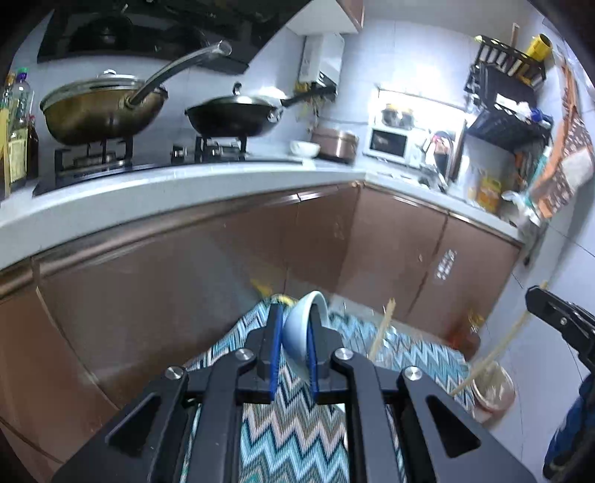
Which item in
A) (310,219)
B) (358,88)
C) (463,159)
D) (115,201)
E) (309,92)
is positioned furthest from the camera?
(358,88)

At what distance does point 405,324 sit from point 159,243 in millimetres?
1269

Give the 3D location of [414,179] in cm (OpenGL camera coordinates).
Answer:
(82.4, 48.5, -135.5)

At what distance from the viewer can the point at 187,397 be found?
61mm

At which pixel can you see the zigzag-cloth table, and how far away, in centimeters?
[290,438], 27.8 centimeters

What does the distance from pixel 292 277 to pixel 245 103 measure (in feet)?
1.77

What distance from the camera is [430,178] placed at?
4.196 ft

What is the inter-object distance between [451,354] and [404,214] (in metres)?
0.70

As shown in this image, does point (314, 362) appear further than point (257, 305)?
No

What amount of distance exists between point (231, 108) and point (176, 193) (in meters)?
0.40

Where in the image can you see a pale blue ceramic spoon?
(302, 331)

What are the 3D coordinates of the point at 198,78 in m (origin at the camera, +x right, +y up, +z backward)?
(-0.393, 0.706, -0.676)

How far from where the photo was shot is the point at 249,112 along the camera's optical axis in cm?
55.0

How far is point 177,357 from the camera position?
1.226 ft

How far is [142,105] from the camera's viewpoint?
30.2cm

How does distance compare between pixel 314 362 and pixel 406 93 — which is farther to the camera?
pixel 406 93

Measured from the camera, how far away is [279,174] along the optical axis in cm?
45.9

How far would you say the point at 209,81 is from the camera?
725mm

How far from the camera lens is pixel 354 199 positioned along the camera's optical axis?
1037 millimetres
